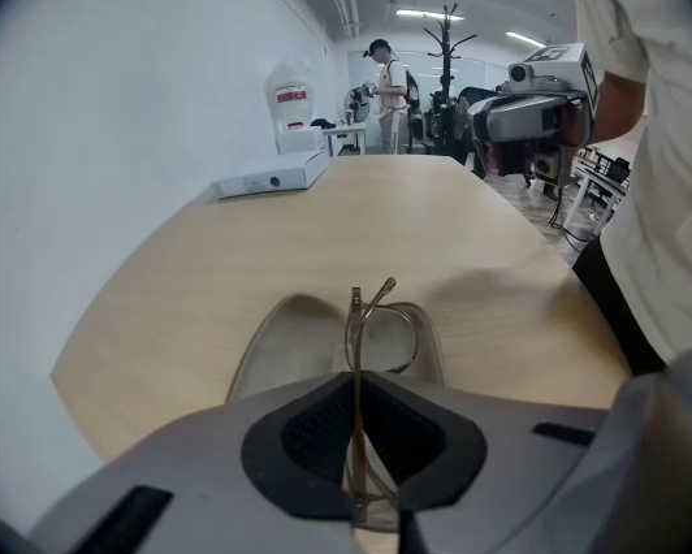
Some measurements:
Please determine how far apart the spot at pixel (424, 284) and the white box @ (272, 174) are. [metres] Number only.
0.468
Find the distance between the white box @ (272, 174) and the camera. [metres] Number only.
0.467
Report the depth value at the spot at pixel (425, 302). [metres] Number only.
0.216
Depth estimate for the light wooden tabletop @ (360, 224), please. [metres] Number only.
0.347
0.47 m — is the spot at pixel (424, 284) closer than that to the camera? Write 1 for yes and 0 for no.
1
